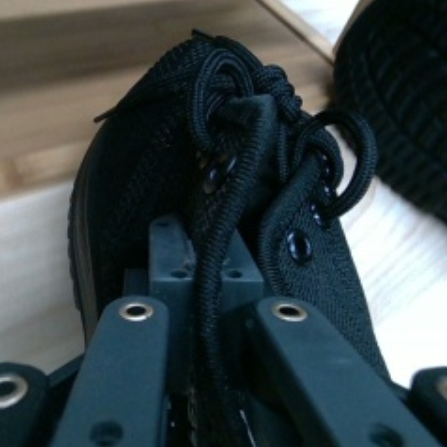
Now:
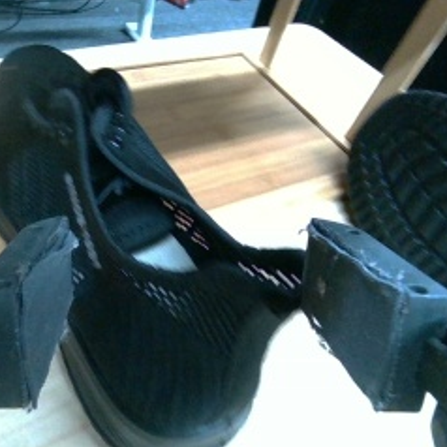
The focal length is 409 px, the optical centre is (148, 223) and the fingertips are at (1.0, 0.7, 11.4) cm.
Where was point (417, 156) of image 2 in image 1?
[403, 50]
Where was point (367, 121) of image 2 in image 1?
[354, 23]
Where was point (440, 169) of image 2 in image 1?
[427, 61]
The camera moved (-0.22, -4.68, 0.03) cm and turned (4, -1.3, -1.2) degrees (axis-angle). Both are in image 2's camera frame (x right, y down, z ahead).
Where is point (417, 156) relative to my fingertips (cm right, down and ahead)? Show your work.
In image 1: (403, 50)
Lens distortion: small
Without the rotation = (403, 50) rotated by (-4, 1.3, 1.2) degrees = (412, 86)
Disparity in y = 86 − 156 = -70 px
Pixels from centre = 86 − 223 = -137 px
Depth = (focal length × move down − pixels from centre × move ahead) ÷ disparity = (409 × (-4.68) − (-137) × 0.03) ÷ (-70) = (-1914.12 − (-4.11)) ÷ (-70) = -1910.01 ÷ (-70) = 27.3 cm
Right of the camera = (x − centre x) × depth ÷ focal length = (417 − 148) × 27.3 ÷ 409 = 18.0 cm
Down from the camera = (y − centre y) × depth ÷ focal length = (156 − 223) × 27.3 ÷ 409 = -4.5 cm
From the fingertips = (right, down, depth) − fingertips = (18.0, -4.5, 27.3) − (1.0, 0.7, 11.4) = (17.0, -5.2, 15.9) cm
Would closing now pinch that exact spot? no
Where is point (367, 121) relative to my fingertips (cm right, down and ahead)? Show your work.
In image 1: (354, 23)
Lens distortion: small
Without the rotation = (354, 23) rotated by (-4, 1.3, 1.2) degrees = (363, 59)
Disparity in y = 59 − 121 = -62 px
Pixels from centre = 59 − 223 = -164 px
Depth = (focal length × move down − pixels from centre × move ahead) ÷ disparity = (409 × (-4.68) − (-164) × 0.03) ÷ (-62) = (-1914.12 − (-4.92)) ÷ (-62) = -1909.2 ÷ (-62) = 30.8 cm
Right of the camera ≈ 16.6 cm
Down from the camera ≈ -7.8 cm
From the fingertips = (right, down, depth) − fingertips = (16.6, -7.8, 30.8) − (1.0, 0.7, 11.4) = (15.6, -8.5, 19.4) cm
Would closing now pinch that exact spot? no
